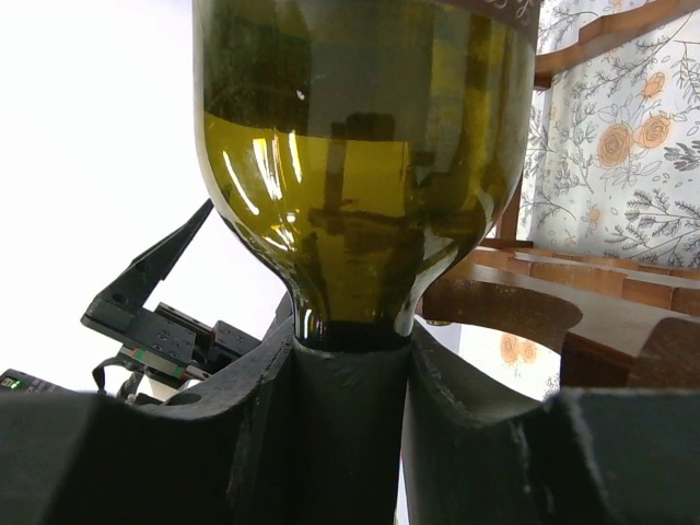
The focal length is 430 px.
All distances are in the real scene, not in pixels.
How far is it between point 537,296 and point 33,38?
71.9cm

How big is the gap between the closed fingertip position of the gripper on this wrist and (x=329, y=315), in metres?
0.05

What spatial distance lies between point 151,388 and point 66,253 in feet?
1.55

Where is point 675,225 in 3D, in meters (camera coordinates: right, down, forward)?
(0.253, -0.033, 0.334)

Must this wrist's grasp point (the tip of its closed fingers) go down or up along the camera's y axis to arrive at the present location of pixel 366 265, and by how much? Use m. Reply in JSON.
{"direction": "up", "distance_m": 0.020}

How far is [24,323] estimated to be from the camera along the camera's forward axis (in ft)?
2.02

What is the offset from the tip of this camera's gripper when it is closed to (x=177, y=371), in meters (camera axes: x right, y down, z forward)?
(-0.099, 0.040, 0.094)

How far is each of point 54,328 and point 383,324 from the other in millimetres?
693

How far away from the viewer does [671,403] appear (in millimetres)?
33

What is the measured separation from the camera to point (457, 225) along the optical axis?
0.309 ft

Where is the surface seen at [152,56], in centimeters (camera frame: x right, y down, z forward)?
(-28.2, -29.4, 59.2)

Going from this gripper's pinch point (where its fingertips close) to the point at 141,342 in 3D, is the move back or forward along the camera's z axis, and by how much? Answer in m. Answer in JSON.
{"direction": "forward", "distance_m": 0.085}

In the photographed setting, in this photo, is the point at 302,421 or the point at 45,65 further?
the point at 45,65

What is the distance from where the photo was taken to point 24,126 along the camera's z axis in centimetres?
57.8

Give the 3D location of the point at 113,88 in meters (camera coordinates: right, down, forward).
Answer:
(-0.335, -0.249, 0.590)

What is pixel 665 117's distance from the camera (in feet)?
1.13

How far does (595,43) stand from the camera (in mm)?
385

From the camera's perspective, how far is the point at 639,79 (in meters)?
0.37

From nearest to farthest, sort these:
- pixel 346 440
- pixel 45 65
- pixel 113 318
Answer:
pixel 346 440 < pixel 113 318 < pixel 45 65

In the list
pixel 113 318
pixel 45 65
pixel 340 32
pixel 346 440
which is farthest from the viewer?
pixel 45 65

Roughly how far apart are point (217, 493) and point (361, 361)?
0.153 feet

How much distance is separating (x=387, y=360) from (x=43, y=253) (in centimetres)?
67.9

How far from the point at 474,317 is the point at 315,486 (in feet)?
0.24

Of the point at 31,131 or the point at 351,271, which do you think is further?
the point at 31,131

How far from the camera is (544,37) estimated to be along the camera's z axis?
50.1 centimetres

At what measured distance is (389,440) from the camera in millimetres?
108

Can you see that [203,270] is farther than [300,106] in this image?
Yes
